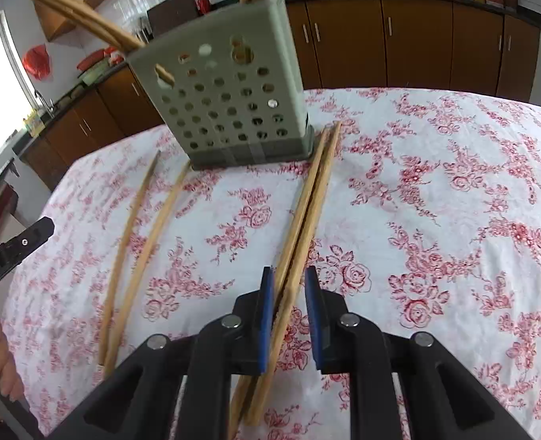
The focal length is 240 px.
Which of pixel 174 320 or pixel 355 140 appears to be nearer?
pixel 174 320

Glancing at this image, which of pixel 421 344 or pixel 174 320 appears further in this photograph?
pixel 174 320

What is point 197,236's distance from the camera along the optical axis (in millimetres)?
190

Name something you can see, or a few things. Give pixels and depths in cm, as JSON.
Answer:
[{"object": "pale green perforated holder", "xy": [226, 102], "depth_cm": 17.5}]

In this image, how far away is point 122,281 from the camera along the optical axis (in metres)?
0.184

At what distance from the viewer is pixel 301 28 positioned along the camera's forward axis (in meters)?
0.923

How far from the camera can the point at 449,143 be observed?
0.587 ft

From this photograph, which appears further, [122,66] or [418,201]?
[122,66]

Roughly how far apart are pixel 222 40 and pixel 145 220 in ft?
0.586

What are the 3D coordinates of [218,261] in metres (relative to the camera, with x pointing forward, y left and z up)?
(0.171, 0.037, -0.029)

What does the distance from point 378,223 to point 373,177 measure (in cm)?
4.5

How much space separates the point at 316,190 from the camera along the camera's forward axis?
0.598 feet

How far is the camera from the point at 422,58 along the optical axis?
2.949ft

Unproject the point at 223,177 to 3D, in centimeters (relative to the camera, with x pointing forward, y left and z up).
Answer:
(22.8, 4.5, 4.1)

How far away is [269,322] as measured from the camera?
85 mm

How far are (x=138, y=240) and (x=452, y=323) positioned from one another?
256 millimetres

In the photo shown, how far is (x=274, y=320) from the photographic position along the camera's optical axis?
0.133m

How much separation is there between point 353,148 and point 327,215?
0.260 ft
